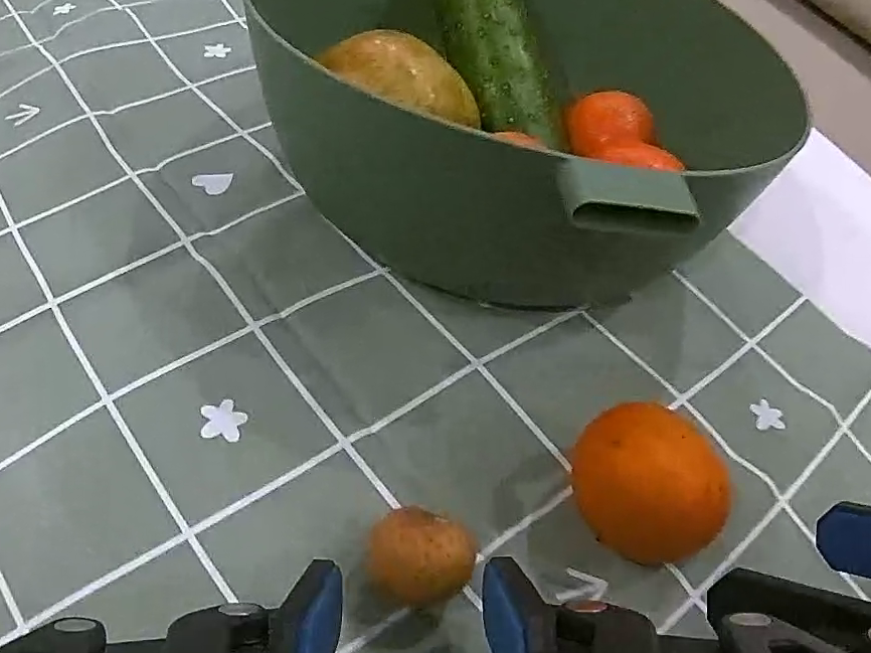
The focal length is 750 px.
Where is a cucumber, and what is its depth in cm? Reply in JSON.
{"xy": [499, 33], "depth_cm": 25.7}
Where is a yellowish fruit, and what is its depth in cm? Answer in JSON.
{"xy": [401, 72], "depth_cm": 22.2}
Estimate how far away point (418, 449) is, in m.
0.21
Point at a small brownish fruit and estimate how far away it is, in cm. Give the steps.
Location: (420, 552)
Edge pixels: (403, 606), (433, 513)
Apparent span = sqrt((433 - 403)^2 + (606 - 513)^2) = 98 px
Real span: about 2.3 cm
Distance from the camera = focal length * real span / apparent span = 750 * 2.3 / 98 = 17.6 cm
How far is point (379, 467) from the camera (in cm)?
20.2
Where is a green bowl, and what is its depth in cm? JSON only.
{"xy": [507, 229], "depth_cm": 18.7}
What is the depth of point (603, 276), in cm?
20.9
